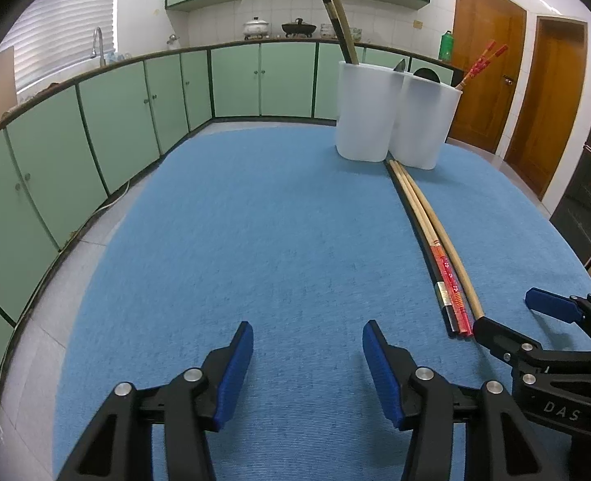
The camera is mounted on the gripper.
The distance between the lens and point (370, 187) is 25.6 cm.
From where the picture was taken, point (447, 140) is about 208.0 cm away.
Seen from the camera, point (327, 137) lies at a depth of 35.8 cm.
